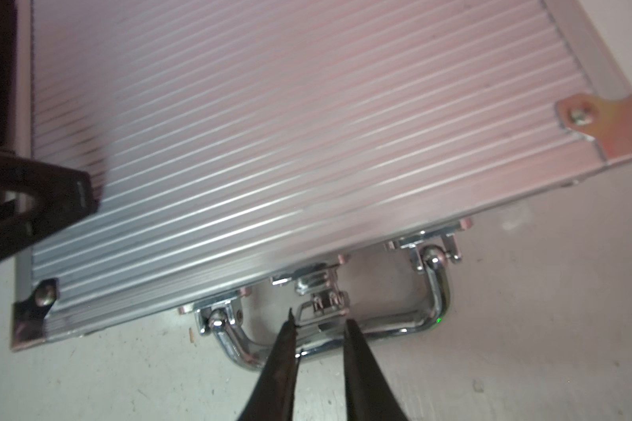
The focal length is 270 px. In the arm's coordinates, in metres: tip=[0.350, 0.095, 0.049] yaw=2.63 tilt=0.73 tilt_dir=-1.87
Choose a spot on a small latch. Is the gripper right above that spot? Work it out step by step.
Small latch: at (322, 301)
Where the gripper would land: (327, 325)
Gap right in the picture ≈ -0.002 m
Gap up in the picture ≈ 0.009 m
Picture right, in the arm's axes = (cos(yaw), sin(yaw)) = (cos(2.63), sin(2.63)) = (-0.872, 0.490)
Picture up, in the arm's axes = (-sin(yaw), cos(yaw)) = (-0.490, -0.872)
Move = gap right × picture right + gap up × picture up = -0.002 × (-0.872, 0.490) + 0.009 × (-0.490, -0.872) = (-0.003, -0.009) m
Goal = tip + move = (0.350, 0.095) + (-0.003, -0.009) = (0.347, 0.086) m
Distance to move = √((-0.003)² + (-0.009)²) = 0.009 m
Lined up (within 0.02 m)? 0.009 < 0.02, so yes
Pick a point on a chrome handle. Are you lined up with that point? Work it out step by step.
Chrome handle: at (437, 299)
Where the gripper would land: (327, 325)
Gap right in the picture ≈ 0.048 m
Gap up in the picture ≈ 0.008 m
Picture right, in the arm's axes = (cos(yaw), sin(yaw)) = (cos(2.63), sin(2.63)) = (-0.872, 0.490)
Picture up, in the arm's axes = (-sin(yaw), cos(yaw)) = (-0.490, -0.872)
Move = gap right × picture right + gap up × picture up = 0.048 × (-0.872, 0.490) + 0.008 × (-0.490, -0.872) = (-0.046, 0.017) m
Goal = tip + move = (0.350, 0.095) + (-0.046, 0.017) = (0.304, 0.112) m
Distance to move = √((-0.046)² + 0.017²) = 0.049 m
Lined up (within 0.02 m)? 0.049 ≥ 0.02, so no
